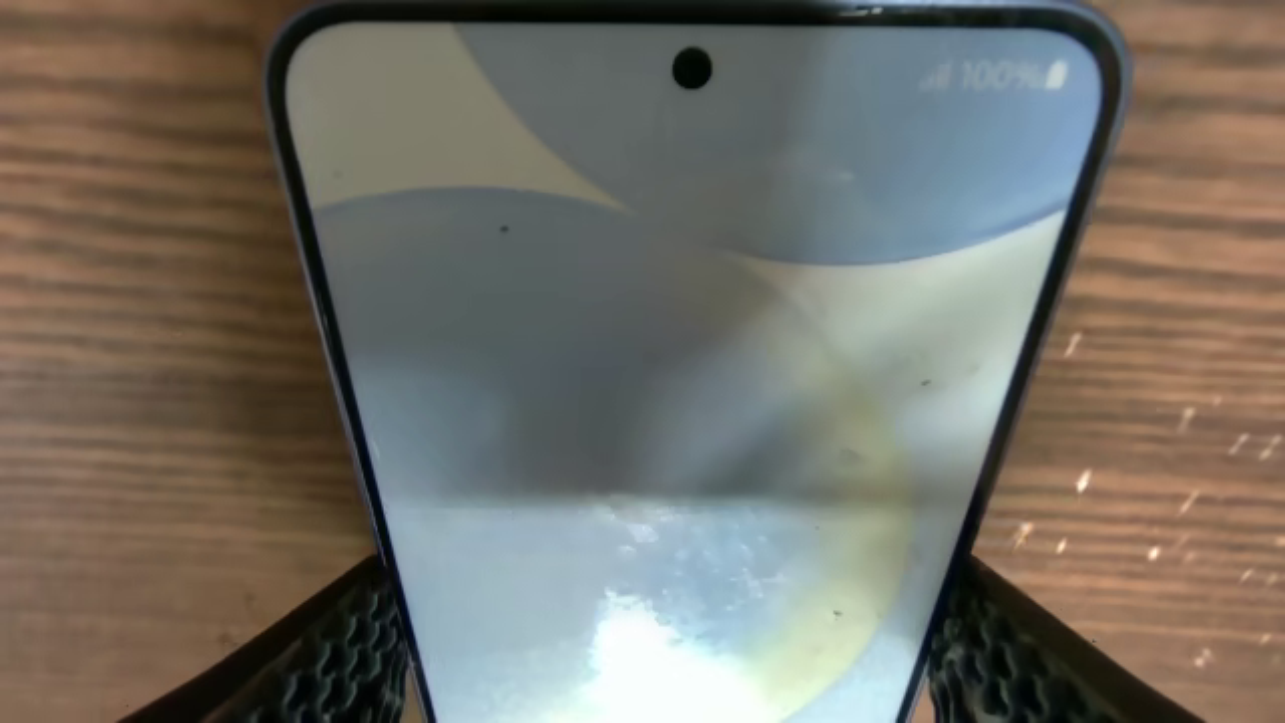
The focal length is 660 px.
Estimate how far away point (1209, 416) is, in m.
0.082
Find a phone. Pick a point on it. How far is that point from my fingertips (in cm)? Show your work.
Where the fingertips would meet: at (637, 594), depth ~ 9.5 cm
Phone: at (689, 223), depth ~ 6.3 cm
Forward = object depth - fingertip depth = 6.3 - 9.5 = -3.2 cm
Right of the fingertips ~ 0.5 cm
Down from the fingertips ~ -4.7 cm
Distance = sqrt(forward**2 + right**2 + down**2) = sqrt((-3.2)**2 + 0.5**2 + (-4.7)**2) = 5.7 cm
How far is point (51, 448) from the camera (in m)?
0.093
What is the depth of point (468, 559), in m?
0.083
